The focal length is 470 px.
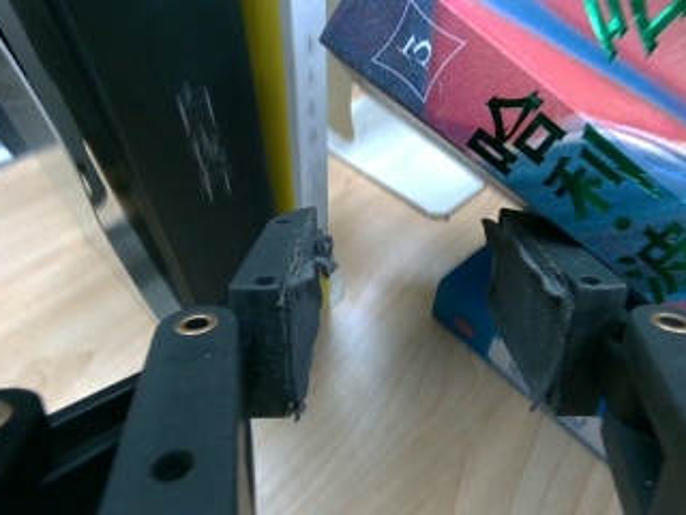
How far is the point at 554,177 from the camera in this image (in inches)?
3.95

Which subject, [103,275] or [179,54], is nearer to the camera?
[179,54]

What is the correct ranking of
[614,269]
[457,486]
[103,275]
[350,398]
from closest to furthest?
[614,269] → [457,486] → [350,398] → [103,275]

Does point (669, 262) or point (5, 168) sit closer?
point (669, 262)

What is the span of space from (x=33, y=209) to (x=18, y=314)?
0.278ft

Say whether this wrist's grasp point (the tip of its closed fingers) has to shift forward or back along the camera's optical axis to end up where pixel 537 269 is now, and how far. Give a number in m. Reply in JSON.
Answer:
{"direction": "back", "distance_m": 0.023}

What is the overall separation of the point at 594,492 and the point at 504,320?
0.123m

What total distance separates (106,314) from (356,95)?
24.7 centimetres

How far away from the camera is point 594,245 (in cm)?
9.1

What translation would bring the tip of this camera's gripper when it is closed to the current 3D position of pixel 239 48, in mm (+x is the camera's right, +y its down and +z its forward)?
(-44, -55, 9)

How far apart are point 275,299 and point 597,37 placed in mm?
86

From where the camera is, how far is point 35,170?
326 millimetres

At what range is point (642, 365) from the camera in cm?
6.3

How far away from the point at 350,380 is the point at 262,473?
52 mm

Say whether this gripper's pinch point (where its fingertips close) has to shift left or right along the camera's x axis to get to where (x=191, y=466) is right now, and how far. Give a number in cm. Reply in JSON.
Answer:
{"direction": "left", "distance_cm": 3.5}

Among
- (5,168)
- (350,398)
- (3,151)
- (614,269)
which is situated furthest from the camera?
(3,151)

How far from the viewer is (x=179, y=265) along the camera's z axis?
152 mm

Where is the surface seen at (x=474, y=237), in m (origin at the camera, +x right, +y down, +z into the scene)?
(0.078, -0.012, 0.270)

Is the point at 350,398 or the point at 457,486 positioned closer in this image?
the point at 457,486

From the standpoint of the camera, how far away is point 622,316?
0.247 ft

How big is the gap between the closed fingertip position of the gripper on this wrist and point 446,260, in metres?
0.153

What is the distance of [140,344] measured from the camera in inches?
9.04

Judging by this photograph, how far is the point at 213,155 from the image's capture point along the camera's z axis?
0.132 metres

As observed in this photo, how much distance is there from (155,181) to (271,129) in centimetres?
3.9

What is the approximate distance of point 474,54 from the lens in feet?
0.317

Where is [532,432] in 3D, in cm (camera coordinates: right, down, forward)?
(8.1, 7.4, 19.1)

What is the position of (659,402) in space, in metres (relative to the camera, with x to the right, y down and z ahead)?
(0.041, 0.019, 0.057)
